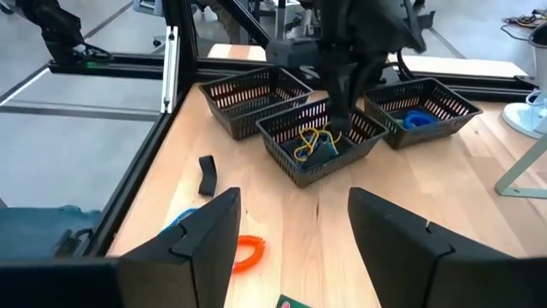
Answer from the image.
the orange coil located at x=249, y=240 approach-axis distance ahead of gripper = 16.1 cm
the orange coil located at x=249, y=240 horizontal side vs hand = left
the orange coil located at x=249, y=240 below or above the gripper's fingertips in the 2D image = below
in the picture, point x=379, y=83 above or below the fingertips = above
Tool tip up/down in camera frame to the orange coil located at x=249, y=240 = down
